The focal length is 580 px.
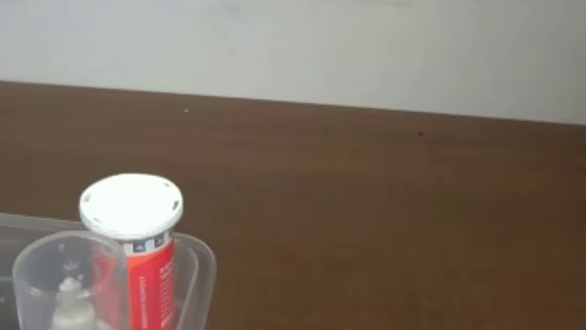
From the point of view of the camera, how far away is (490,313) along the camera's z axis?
36.3 cm

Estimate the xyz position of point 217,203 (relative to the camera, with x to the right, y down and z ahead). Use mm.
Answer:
(-59, 29, 445)

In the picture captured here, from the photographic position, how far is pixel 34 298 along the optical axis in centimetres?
14.4

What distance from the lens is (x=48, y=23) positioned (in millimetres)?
599

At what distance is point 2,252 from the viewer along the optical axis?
24.7 centimetres

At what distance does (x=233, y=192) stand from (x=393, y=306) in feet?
0.536

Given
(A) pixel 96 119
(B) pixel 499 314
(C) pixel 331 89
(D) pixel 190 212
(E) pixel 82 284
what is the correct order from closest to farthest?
(E) pixel 82 284
(B) pixel 499 314
(D) pixel 190 212
(A) pixel 96 119
(C) pixel 331 89

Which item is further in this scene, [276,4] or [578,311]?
[276,4]

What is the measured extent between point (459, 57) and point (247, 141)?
0.237 meters

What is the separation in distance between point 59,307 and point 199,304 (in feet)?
0.242

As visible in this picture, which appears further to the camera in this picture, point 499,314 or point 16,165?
point 16,165

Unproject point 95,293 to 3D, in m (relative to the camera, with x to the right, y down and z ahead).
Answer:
(-0.054, 0.035, 0.153)

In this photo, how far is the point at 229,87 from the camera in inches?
24.67

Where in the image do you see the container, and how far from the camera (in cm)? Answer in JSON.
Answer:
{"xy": [197, 288], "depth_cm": 21.8}

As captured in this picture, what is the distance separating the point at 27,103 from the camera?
582 millimetres

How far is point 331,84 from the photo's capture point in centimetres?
62.1

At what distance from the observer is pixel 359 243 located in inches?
16.34

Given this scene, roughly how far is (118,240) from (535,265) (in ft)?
1.058
